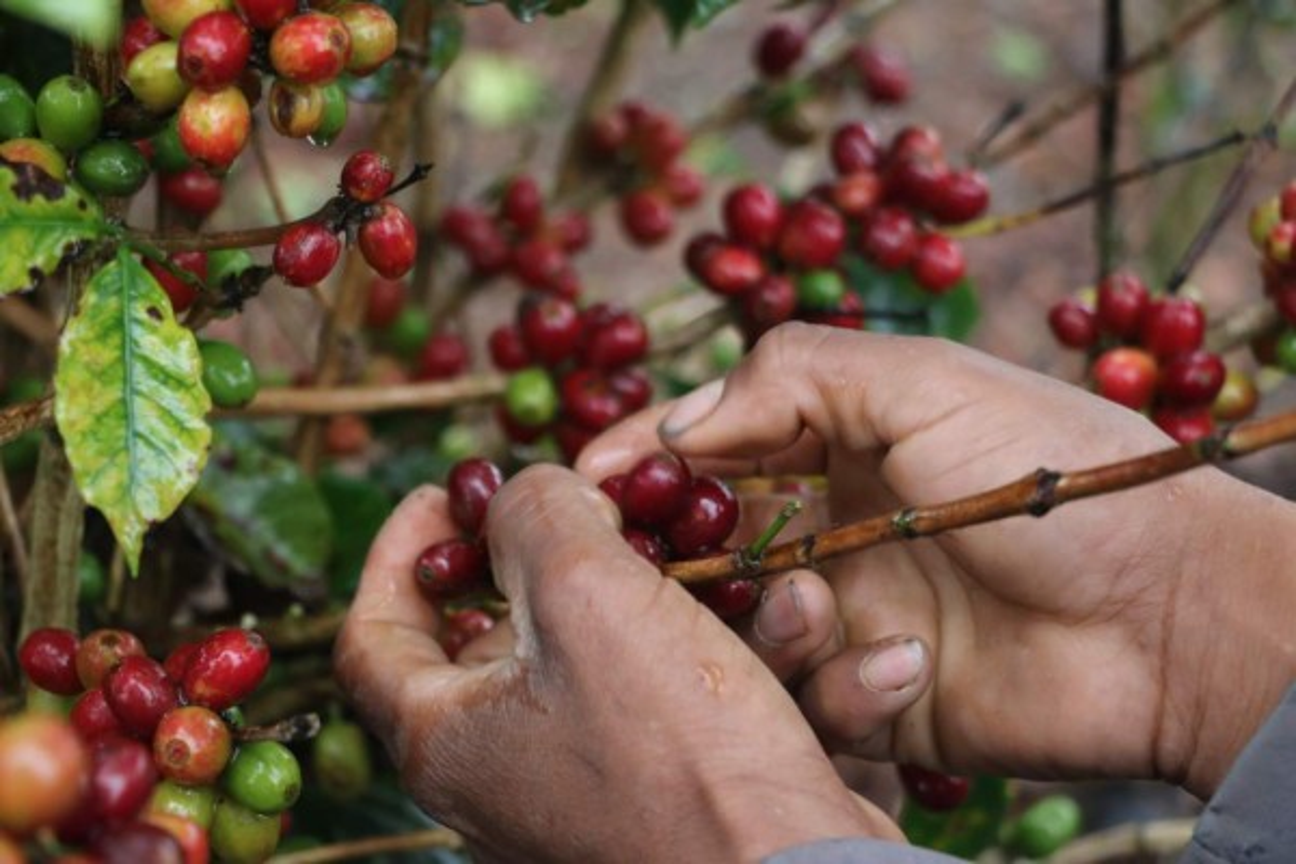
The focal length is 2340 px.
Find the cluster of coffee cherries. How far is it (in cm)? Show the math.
Position in the image: (837, 227)
Endpoints: (703, 284), (979, 176)
Apparent size = sqrt((979 - 703)^2 + (284 - 176)^2) = 296 px
Physical size: about 6.5 cm
Distance = focal length * physical size / apparent size = 2340 * 6.5 / 296 = 51.4 cm
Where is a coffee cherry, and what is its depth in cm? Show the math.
Position in the image: (225, 668)
Endpoints: (189, 700), (264, 640)
Apparent size = sqrt((264 - 189)^2 + (700 - 640)^2) = 96 px
Physical size: about 1.6 cm
Distance = focal length * physical size / apparent size = 2340 * 1.6 / 96 = 39.0 cm
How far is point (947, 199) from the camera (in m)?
0.508
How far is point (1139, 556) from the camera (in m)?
0.420
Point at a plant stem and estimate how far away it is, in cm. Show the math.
Position in the image: (1091, 191)
Endpoints: (951, 236), (1249, 137)
Apparent size = sqrt((1249 - 951)^2 + (236 - 137)^2) = 314 px
Physical size: about 7.0 cm
Distance = focal length * physical size / apparent size = 2340 * 7.0 / 314 = 52.2 cm
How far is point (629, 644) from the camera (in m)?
0.373
